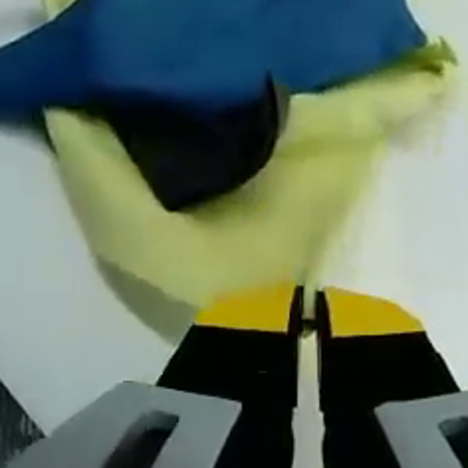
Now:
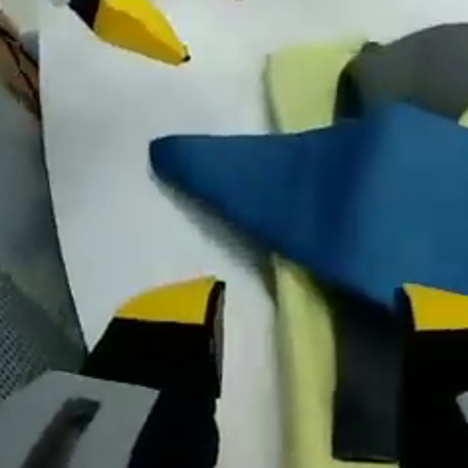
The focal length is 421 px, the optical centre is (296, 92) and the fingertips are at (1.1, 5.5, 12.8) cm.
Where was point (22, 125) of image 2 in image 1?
out of view
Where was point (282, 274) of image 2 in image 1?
[54, 123]
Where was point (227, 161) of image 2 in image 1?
[8, 64]
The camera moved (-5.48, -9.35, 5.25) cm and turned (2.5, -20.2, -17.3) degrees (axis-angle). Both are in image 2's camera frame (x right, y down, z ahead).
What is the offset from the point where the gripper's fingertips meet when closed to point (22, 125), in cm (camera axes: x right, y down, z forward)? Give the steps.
Match in image 1: out of view, so can't triangulate
Depth by eye: about 26.8 cm
Right of the camera: about -20.6 cm
Down from the camera: about 2.5 cm
Offset = (right, down, depth) - fingertips = (-20.6, 2.5, 26.8) - (1.1, 5.5, 12.8) = (-21.7, -3.0, 14.0) cm
Between the fingers? no
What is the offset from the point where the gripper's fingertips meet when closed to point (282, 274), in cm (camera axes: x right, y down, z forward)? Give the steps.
Match in image 1: (54, 123)
Lens distortion: too large to triangulate
Depth by eye: about 18.6 cm
Right of the camera: about -0.6 cm
Down from the camera: about 8.6 cm
Offset = (right, down, depth) - fingertips = (-0.6, 8.6, 18.6) - (1.1, 5.5, 12.8) = (-1.7, 3.1, 5.8) cm
Between the fingers? no
